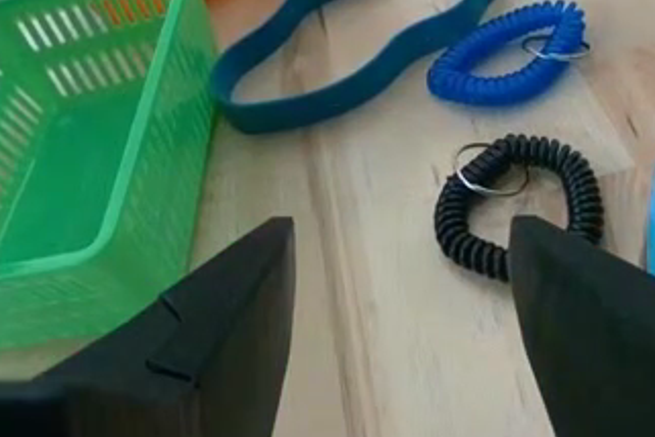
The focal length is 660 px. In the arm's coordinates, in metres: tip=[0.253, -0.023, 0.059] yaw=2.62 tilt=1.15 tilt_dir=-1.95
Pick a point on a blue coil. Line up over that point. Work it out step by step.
Blue coil: at (456, 86)
Spot straight below the gripper: (482, 417)
Gap right in the image ~ 0.007 m, after correcting for the viewing angle (in raw pixels, the point is left of the landing spot)
Gap up in the image ~ 0.112 m
Image right, in the arm's axes = (cos(yaw), sin(yaw)) = (cos(2.62), sin(2.62)) = (-0.867, 0.498)
Image up, in the arm's axes = (-sin(yaw), cos(yaw)) = (-0.498, -0.867)
Move = gap right * image right + gap up * image up = 0.007 * (-0.867, 0.498) + 0.112 * (-0.498, -0.867) = (-0.062, -0.094) m
Goal = tip + move = (0.253, -0.023) + (-0.062, -0.094) = (0.191, -0.117) m
Length of the move = sqrt((-0.062)**2 + (-0.094)**2) = 0.113 m
Lined up already (within 0.02 m)? 0.113 >= 0.02, so no
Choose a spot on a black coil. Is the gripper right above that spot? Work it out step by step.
Black coil: at (537, 152)
Spot straight below the gripper: (482, 417)
Gap right in the image ~ 0.029 m
Gap up in the image ~ 0.074 m
Image right, in the arm's axes = (cos(yaw), sin(yaw)) = (cos(2.62), sin(2.62)) = (-0.867, 0.498)
Image up, in the arm's axes = (-sin(yaw), cos(yaw)) = (-0.498, -0.867)
Move = gap right * image right + gap up * image up = 0.029 * (-0.867, 0.498) + 0.074 * (-0.498, -0.867) = (-0.062, -0.050) m
Goal = tip + move = (0.253, -0.023) + (-0.062, -0.050) = (0.191, -0.073) m
Length of the move = sqrt((-0.062)**2 + (-0.050)**2) = 0.080 m
Lined up (within 0.02 m)? 0.080 >= 0.02, so no
